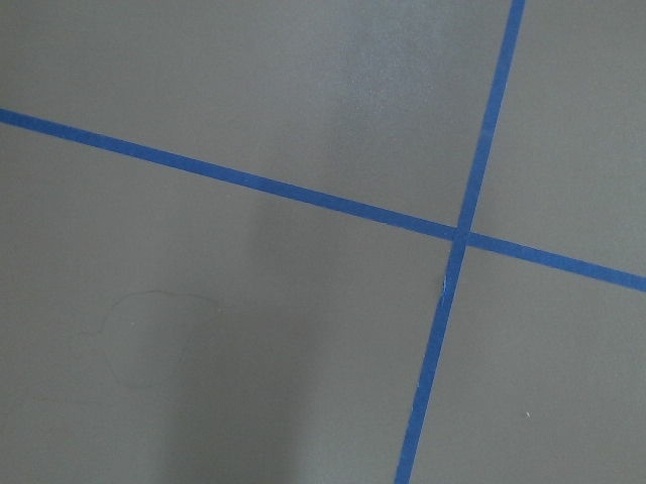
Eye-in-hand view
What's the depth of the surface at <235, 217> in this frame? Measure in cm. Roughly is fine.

34

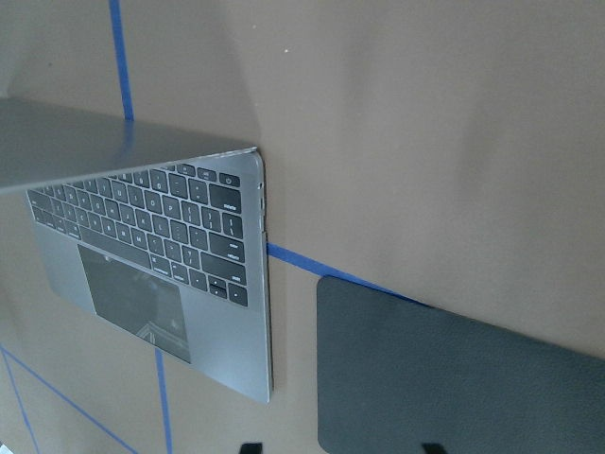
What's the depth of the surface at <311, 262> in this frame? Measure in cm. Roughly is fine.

28

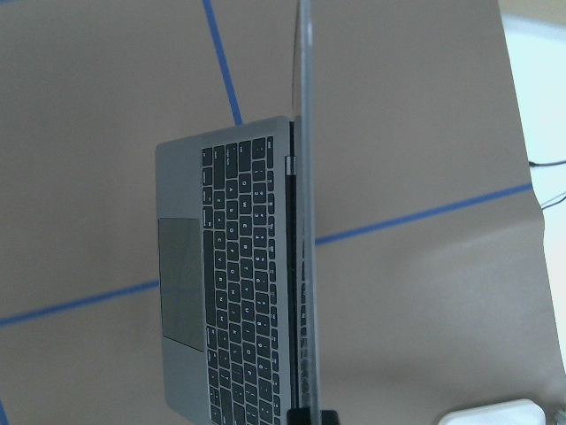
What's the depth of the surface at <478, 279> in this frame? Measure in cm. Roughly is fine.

61

